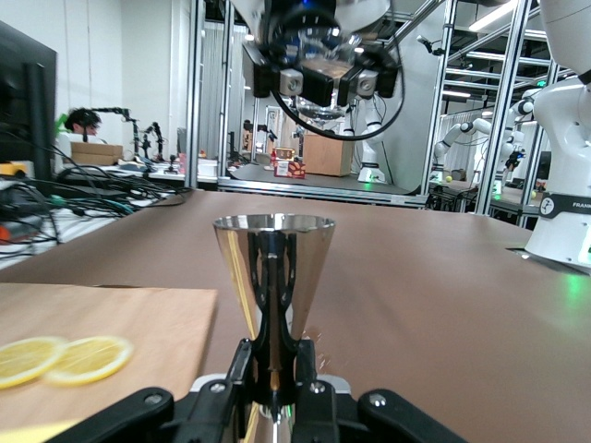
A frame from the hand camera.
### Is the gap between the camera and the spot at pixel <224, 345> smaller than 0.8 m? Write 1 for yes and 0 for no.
1

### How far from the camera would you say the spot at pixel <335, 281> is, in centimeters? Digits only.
54.3

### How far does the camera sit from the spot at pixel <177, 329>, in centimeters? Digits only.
32.8

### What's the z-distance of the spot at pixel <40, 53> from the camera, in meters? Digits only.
0.902

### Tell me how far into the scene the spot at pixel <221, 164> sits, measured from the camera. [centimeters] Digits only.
204.5

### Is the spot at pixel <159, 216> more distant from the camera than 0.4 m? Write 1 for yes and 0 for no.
1

